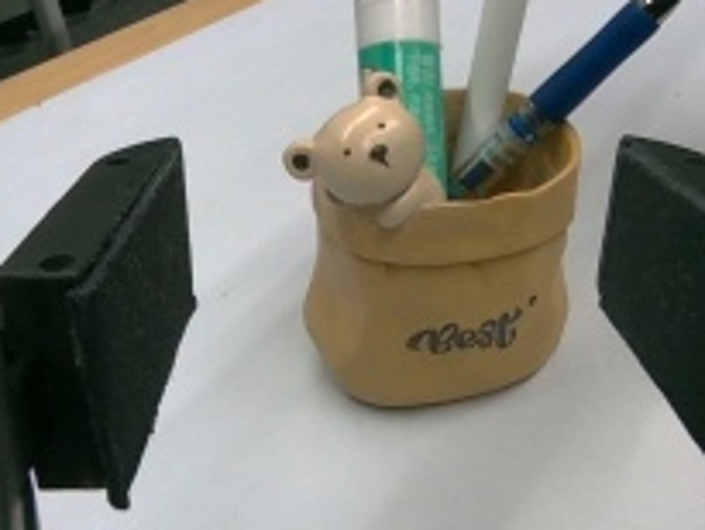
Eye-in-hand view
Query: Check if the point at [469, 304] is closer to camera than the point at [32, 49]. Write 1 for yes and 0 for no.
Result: 1
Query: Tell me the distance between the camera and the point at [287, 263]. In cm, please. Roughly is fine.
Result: 30
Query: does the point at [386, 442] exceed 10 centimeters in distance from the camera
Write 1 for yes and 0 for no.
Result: 1
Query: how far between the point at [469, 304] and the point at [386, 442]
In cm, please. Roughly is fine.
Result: 5
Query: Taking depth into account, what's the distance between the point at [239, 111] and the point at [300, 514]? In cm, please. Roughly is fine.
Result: 25
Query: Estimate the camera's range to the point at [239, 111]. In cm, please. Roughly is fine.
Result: 41
